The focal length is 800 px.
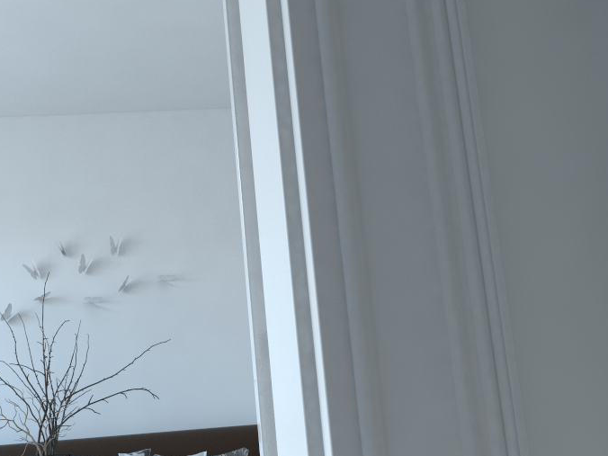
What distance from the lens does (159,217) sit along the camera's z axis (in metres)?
4.83

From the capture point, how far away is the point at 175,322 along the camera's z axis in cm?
468

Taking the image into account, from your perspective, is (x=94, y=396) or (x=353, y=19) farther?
(x=94, y=396)

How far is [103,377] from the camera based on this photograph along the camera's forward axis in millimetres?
4527

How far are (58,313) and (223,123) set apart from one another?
1.56m

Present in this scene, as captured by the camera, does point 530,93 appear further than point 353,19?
Yes

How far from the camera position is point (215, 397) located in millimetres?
4604

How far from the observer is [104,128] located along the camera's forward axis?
4915 mm

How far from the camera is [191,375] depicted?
15.1 feet

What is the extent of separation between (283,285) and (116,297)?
4026mm

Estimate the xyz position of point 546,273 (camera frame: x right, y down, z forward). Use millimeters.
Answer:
(240, 46, 811)

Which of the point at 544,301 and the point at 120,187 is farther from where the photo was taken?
the point at 120,187

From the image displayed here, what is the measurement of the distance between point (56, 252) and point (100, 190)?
0.46 m

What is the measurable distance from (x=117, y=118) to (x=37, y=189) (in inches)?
26.1

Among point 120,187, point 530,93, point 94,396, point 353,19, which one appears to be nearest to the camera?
point 353,19

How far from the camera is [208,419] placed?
4563 mm

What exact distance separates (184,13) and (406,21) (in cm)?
331

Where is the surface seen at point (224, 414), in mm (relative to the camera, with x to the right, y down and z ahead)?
(-464, 1088, 4584)

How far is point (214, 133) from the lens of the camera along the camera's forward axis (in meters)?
5.02

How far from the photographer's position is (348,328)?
2.34ft

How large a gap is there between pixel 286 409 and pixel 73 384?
13.0 feet

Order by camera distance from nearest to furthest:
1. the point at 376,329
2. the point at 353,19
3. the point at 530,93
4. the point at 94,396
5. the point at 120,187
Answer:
the point at 376,329
the point at 353,19
the point at 530,93
the point at 94,396
the point at 120,187

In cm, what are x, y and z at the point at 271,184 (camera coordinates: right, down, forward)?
(-4, -5, 85)
